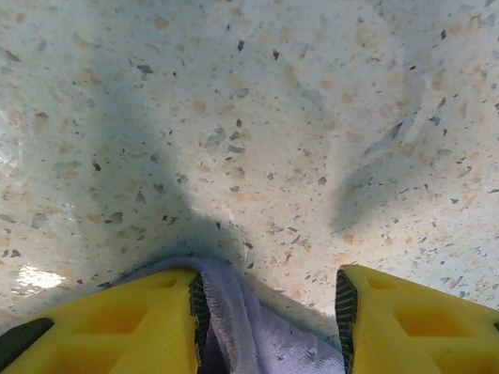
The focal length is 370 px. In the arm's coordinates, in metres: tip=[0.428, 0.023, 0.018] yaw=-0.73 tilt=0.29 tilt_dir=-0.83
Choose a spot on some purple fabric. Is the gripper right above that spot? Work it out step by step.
Purple fabric: at (251, 340)
Going straight down, the gripper lands at: (265, 264)
Gap right in the picture ≈ -0.006 m
Gap up in the picture ≈ -0.020 m
Picture right, in the arm's axes = (cos(yaw), sin(yaw)) = (cos(-0.73), sin(-0.73)) = (0.745, -0.667)
Picture up, in the arm's axes = (-sin(yaw), cos(yaw)) = (0.667, 0.745)
Move = gap right × picture right + gap up × picture up = -0.006 × (0.745, -0.667) + (-0.020) × (0.667, 0.745) = (-0.018, -0.011) m
New position = tip + move = (0.428, 0.023) + (-0.018, -0.011) = (0.410, 0.012) m
Length of the move = √((-0.018)² + (-0.011)²) = 0.021 m
Lined up (within 0.02 m)? 0.021 ≥ 0.02, so no
